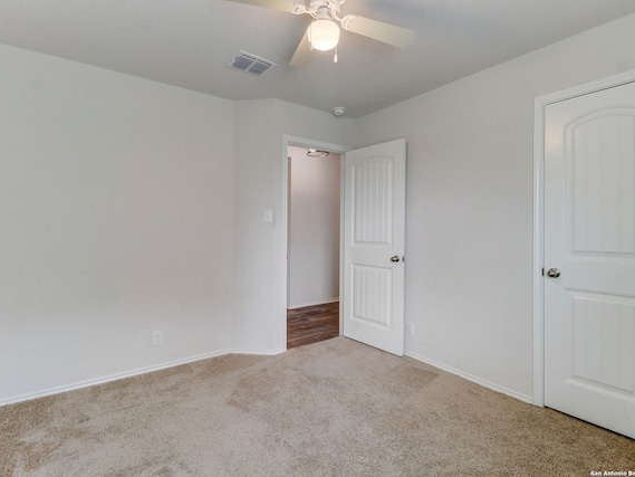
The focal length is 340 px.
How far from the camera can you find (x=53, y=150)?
244 centimetres

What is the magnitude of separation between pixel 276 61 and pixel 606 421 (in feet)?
10.1

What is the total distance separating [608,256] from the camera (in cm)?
192

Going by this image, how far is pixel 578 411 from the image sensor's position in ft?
6.69

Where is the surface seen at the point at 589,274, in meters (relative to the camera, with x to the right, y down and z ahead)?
(1.63, 0.21, 1.99)

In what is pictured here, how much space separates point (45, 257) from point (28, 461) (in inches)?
49.9

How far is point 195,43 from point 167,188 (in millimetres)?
1168

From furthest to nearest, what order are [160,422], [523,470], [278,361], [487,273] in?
1. [278,361]
2. [487,273]
3. [160,422]
4. [523,470]

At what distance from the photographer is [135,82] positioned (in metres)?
2.73

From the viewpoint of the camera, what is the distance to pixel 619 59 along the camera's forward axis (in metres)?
1.87

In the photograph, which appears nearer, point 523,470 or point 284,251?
point 523,470

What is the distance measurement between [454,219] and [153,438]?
2.51 m

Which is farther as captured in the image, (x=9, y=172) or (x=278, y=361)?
(x=278, y=361)

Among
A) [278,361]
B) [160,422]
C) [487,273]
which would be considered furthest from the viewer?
[278,361]

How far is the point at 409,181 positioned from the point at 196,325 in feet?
7.56

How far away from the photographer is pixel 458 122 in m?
2.69

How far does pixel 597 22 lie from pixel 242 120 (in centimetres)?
264

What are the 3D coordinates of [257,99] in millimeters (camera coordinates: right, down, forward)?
(-550, -1272, 3160)

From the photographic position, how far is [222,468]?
1681mm

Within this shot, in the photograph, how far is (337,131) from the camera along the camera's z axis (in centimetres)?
360

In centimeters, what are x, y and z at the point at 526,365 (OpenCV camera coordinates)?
(143, 87, 228)

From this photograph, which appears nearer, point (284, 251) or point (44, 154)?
point (44, 154)

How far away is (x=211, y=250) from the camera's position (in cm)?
312
